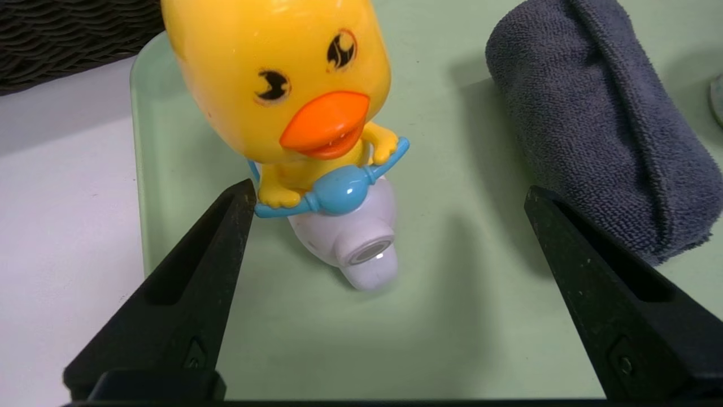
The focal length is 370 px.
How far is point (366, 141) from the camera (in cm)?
11.9
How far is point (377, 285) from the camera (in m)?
0.15
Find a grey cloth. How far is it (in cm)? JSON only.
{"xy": [616, 154], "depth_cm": 12.2}
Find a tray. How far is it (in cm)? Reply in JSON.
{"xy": [463, 334], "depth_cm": 14.7}
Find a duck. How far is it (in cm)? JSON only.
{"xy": [282, 60], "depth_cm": 7.3}
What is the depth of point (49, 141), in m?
0.21
